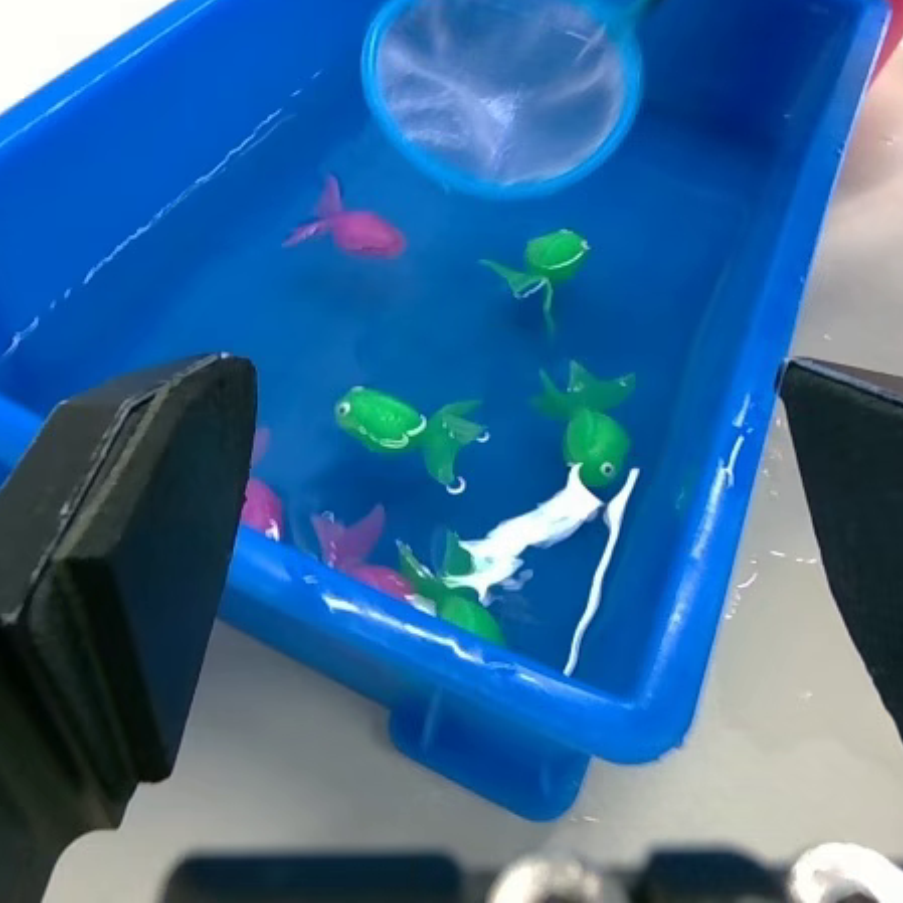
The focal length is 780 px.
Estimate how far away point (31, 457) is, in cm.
6.5
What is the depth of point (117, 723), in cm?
6.5
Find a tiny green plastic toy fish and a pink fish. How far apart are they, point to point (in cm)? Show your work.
Tiny green plastic toy fish: pixel (552, 258), depth ≈ 24.8 cm
Pink fish: pixel (360, 230), depth ≈ 25.8 cm
Difference in the image plane ≈ 6.3 cm
Depth difference = 25.8 − 24.8 = 1.0 cm
Distance = √(difference in the image plane² + depth difference²) = √(6.3² + 1.0²) = 6.4 cm
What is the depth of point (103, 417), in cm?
7.0
